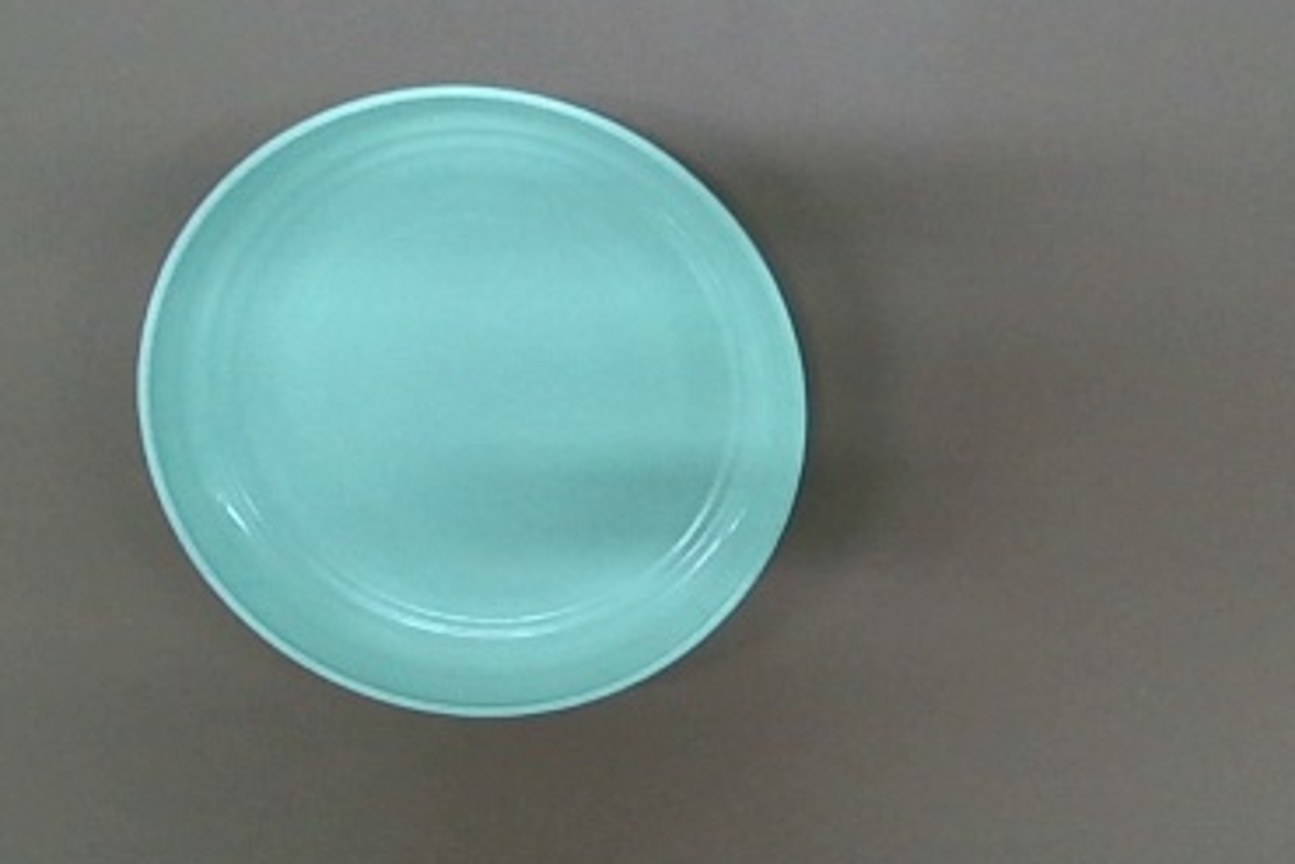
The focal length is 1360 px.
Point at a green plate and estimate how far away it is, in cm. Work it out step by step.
Location: (470, 365)
Opposite edges: (141, 400), (803, 400)
Size in pixels = 803 - 141 = 662 px
True size ≈ 19.7 cm
Depth = focal length × true size / size in pixels = 1360 × 19.7 / 662 = 40.5 cm
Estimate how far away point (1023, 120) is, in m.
0.408
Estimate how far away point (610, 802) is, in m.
0.474
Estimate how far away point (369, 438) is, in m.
0.430
